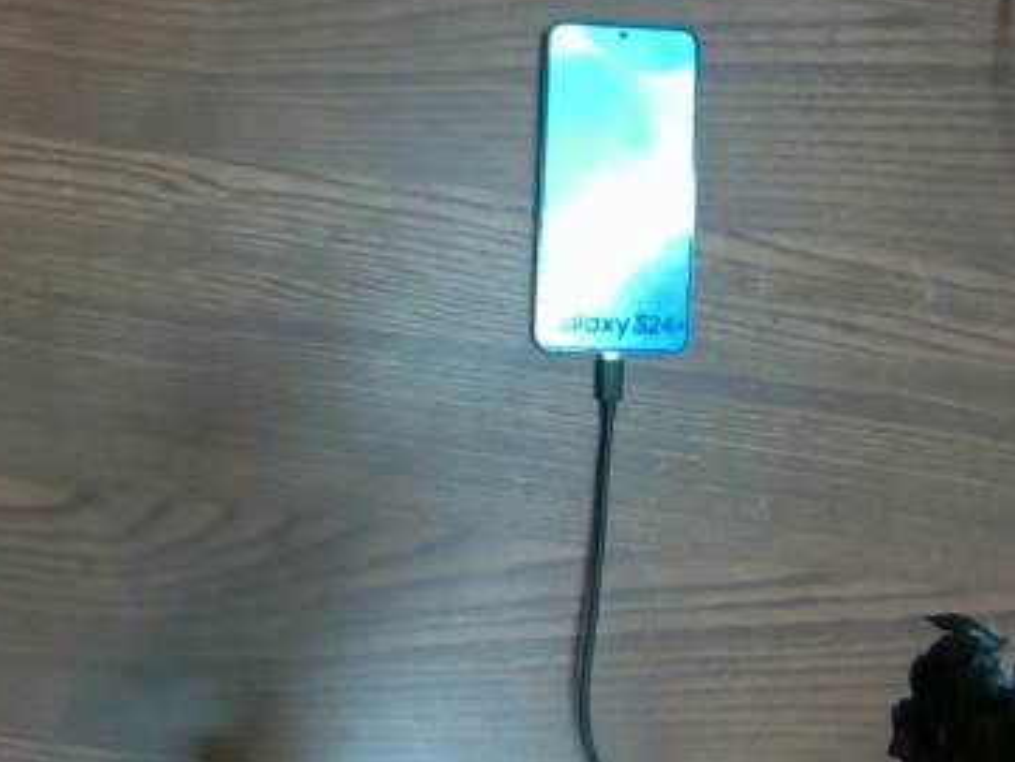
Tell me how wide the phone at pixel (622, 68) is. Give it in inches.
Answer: around 3.0 inches
